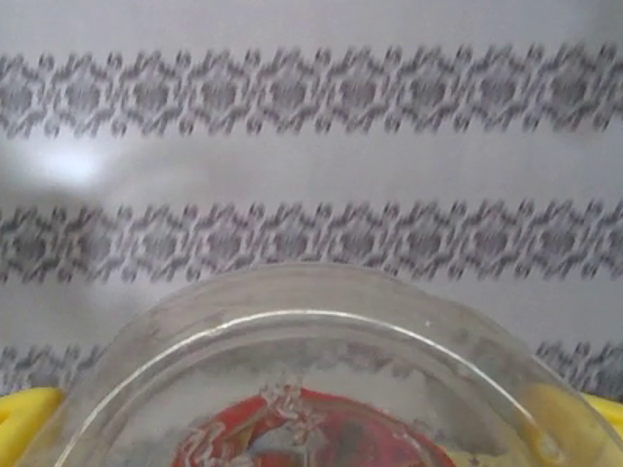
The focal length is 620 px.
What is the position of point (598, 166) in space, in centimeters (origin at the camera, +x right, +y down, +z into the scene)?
(25.0, -5.9, 54.2)

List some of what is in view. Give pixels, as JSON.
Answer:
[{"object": "red-labelled bottle", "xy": [331, 434]}]

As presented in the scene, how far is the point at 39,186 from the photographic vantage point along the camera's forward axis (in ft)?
1.76

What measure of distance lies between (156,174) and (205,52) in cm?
11.5

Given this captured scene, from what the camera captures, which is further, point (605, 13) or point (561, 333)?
point (561, 333)

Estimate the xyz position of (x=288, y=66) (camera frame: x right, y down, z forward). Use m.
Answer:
(-0.020, -0.143, 0.516)

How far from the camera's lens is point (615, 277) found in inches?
22.39

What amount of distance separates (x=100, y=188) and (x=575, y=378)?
0.47 meters

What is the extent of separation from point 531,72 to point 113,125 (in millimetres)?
363

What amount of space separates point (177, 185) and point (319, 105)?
0.471 feet

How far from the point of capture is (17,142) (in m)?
0.53

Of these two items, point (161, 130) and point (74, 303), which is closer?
point (161, 130)

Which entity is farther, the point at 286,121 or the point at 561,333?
the point at 561,333

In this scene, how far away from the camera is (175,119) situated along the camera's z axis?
525 millimetres

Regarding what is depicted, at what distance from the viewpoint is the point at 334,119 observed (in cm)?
52.9

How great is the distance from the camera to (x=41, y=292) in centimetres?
56.2

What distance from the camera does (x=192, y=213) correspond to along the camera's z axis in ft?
1.79

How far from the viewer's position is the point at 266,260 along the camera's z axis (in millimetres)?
560
